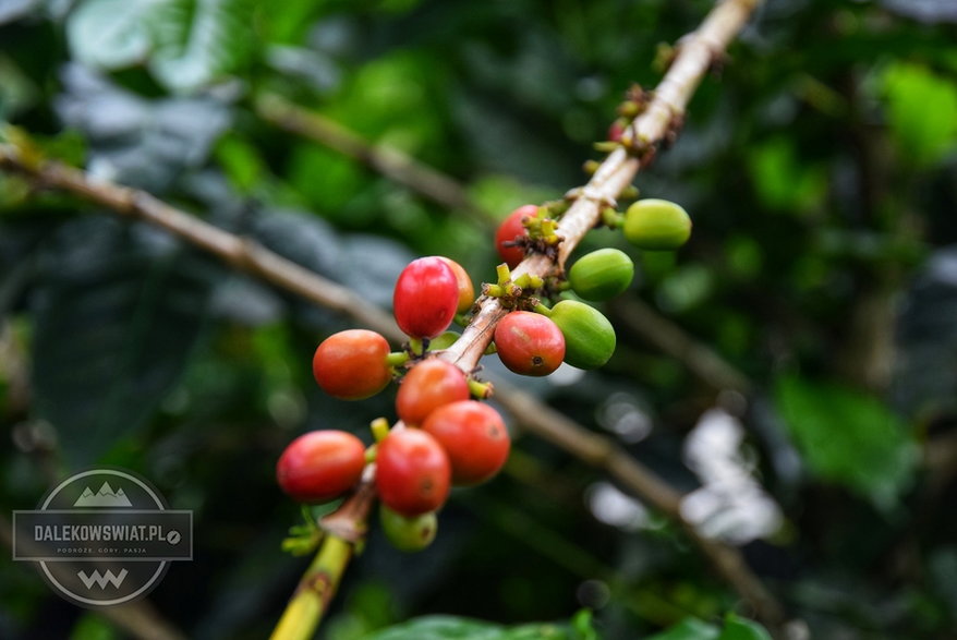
What's the z-distance of the cluster of red berries seen at (444, 387) from the camera? (in cm) A rough figure will do. Say it as you would aloud.
Answer:
twenty-two centimetres
Farther one, the dark green leaf seen at (112, 330) or the red coffee cherry seen at (470, 439)?
Answer:
the dark green leaf
the dark green leaf seen at (112, 330) how wide
(in cm) A rough figure will do. Say it as you would aloud.
Answer:
five centimetres
